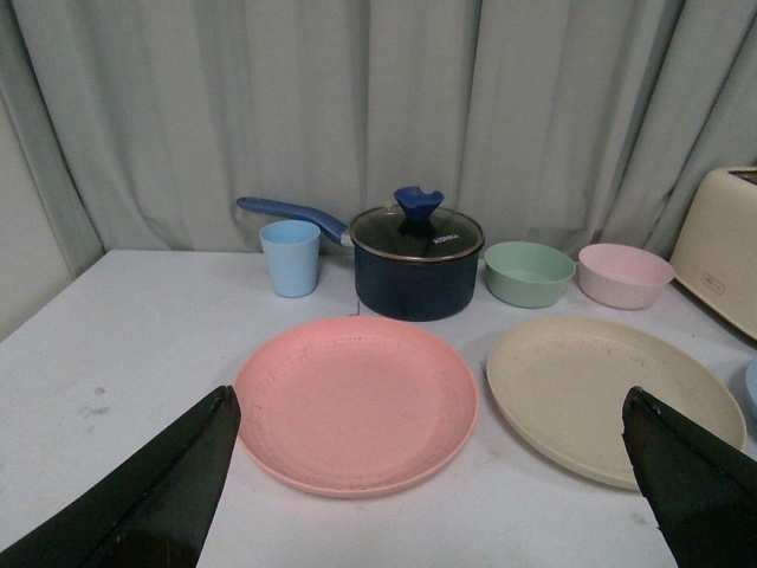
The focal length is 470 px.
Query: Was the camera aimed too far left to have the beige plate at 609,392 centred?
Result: yes
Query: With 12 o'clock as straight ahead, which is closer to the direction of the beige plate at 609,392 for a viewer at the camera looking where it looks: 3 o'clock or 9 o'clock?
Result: 3 o'clock
